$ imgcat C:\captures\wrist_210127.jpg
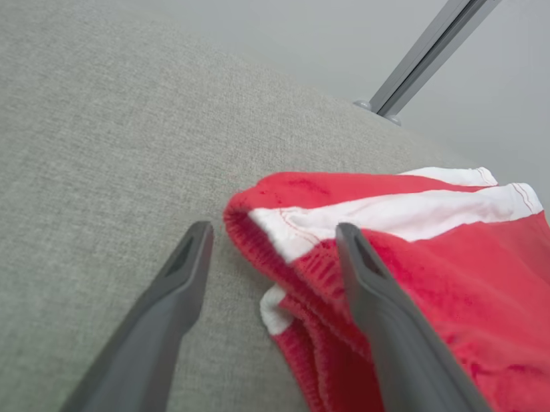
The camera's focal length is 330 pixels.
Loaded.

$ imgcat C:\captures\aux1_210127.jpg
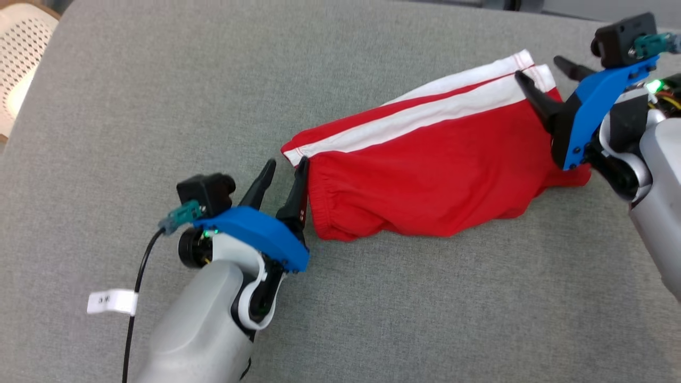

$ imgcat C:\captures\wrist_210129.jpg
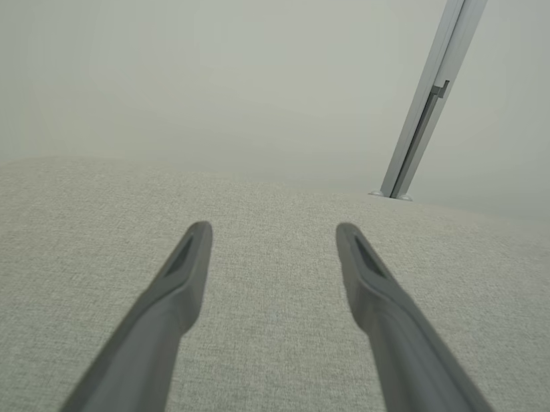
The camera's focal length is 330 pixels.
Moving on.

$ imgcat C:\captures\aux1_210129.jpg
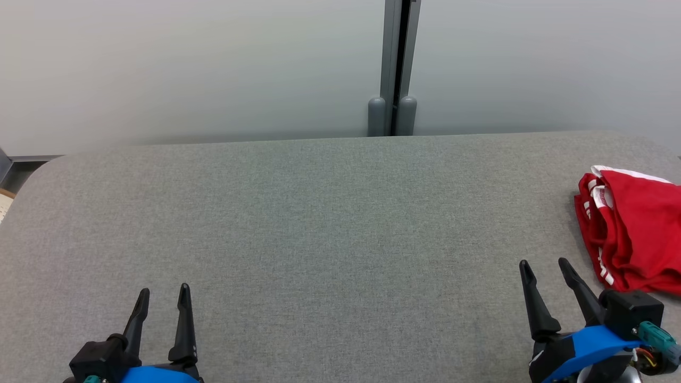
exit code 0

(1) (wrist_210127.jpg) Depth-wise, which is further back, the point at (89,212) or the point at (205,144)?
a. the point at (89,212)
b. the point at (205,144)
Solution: b.
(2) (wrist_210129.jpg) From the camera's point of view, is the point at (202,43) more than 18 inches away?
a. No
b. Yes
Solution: b.
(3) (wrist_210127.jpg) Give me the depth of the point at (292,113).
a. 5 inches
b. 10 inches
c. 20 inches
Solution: b.
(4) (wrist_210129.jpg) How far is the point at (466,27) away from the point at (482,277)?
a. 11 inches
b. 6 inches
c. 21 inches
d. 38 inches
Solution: c.
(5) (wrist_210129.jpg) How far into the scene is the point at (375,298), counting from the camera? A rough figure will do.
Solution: 3 inches
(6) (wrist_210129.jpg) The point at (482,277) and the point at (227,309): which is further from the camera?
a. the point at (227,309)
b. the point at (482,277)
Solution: b.
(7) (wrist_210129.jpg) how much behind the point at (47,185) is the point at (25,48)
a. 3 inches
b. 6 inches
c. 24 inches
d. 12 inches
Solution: d.
